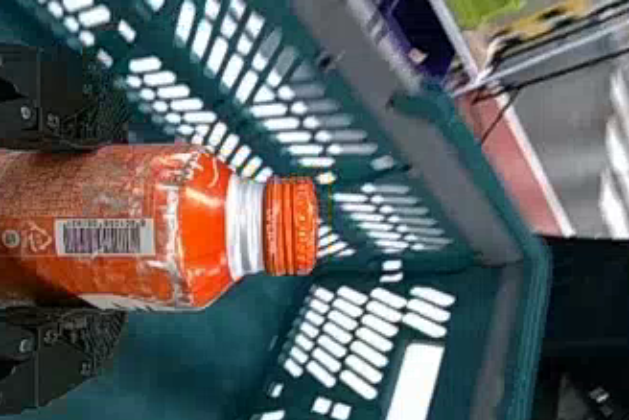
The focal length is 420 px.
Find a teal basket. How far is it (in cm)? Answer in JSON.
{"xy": [530, 317], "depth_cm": 28.0}
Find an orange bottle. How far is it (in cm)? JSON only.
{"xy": [60, 181], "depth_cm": 15.3}
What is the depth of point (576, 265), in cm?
145.1
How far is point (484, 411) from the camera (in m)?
0.263
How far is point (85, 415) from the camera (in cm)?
32.9
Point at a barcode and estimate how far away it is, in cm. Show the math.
Position in the image: (106, 236)
Edge pixels: (104, 219), (104, 256)
Span in the image = 256 - 219 = 37 px
Real span: about 1.3 cm
Depth = focal length * real span / span in the image = 420 * 1.3 / 37 = 14.8 cm
